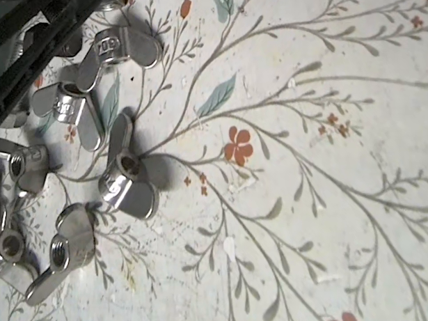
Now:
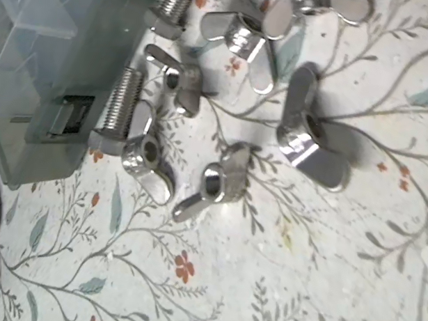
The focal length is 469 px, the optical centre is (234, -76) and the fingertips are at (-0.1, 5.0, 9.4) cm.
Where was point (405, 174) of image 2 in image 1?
[203, 180]
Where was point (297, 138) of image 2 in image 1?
[114, 182]
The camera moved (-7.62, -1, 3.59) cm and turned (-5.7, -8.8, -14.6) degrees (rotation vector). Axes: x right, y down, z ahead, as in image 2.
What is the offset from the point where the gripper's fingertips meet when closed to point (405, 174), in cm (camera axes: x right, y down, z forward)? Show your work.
Match in image 1: (203, 180)
Lens distortion: small
Without the rotation = (203, 180) rotated by (5.7, 8.8, 14.6) degrees = (220, 115)
Disparity in x = 220 - 405 = -185 px
Pixels from centre = 220 - 234 = -14 px
Depth = (focal length * move right - pixels from centre * move ahead) / disparity = (469 * (-7.62) - (-14) * 3.59) / (-185) = (-3573.78 - (-50.26)) / (-185) = -3523.52 / (-185) = 19.0 cm
Right of the camera ≈ 7.0 cm
Down from the camera ≈ 9.5 cm
Offset = (right, down, depth) - fingertips = (7.0, 9.5, 19.0) - (-0.1, 5.0, 9.4) = (7.1, 4.5, 9.6) cm
Between the fingers? no
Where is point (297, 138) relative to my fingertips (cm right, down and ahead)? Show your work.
Match in image 1: (114, 182)
Lens distortion: small
Without the rotation = (114, 182) rotated by (5.7, 8.8, 14.6) degrees = (141, 91)
Disparity in x = 141 - 297 = -156 px
Pixels from centre = 141 - 234 = -93 px
Depth = (focal length * move right - pixels from centre * move ahead) / disparity = (469 * (-7.62) - (-93) * 3.59) / (-156) = (-3573.78 - (-333.87)) / (-156) = -3239.91 / (-156) = 20.8 cm
Right of the camera ≈ 2.8 cm
Down from the camera ≈ 8.9 cm
Offset = (right, down, depth) - fingertips = (2.8, 8.9, 20.8) - (-0.1, 5.0, 9.4) = (2.9, 3.9, 11.4) cm
Between the fingers? no
